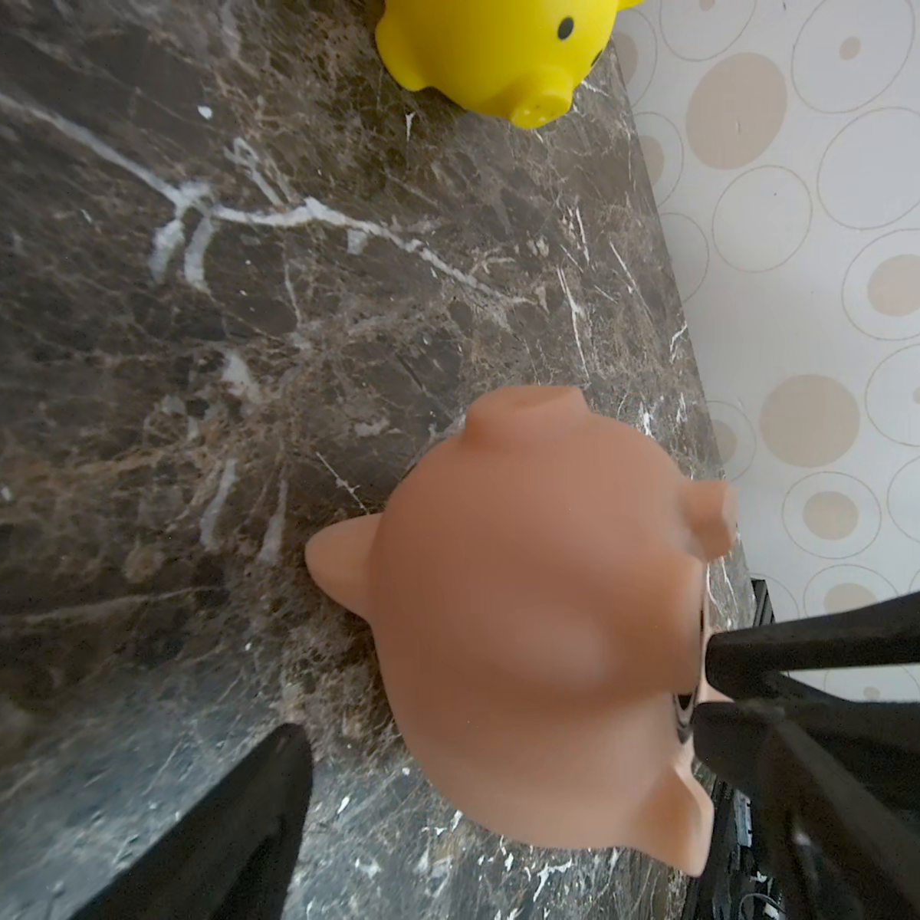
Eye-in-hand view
Left/right offset of the peach piggy bank near 521,579 with respect to the end effector? Answer: 0.2cm to the left.
Figure out the distance from the fingertips to the yellow piggy bank near 506,55. Answer: 23.5cm.
Please tell me if, in the camera image, the end effector must shift up or down to be aimed at the peach piggy bank near 521,579. Answer: Up.
Measured only along the gripper's pointing direction, how far away from the fingertips is the peach piggy bank near 521,579? Answer: 2.5cm.
